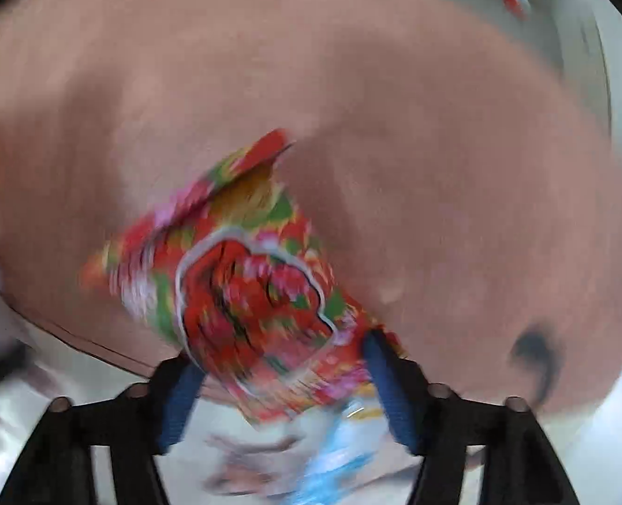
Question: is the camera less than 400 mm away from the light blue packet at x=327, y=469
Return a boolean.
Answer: True

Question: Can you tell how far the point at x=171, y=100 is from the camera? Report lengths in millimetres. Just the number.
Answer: 118

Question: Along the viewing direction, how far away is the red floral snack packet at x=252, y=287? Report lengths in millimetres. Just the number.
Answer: 101

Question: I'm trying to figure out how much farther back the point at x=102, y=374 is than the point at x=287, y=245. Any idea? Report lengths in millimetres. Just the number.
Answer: 60

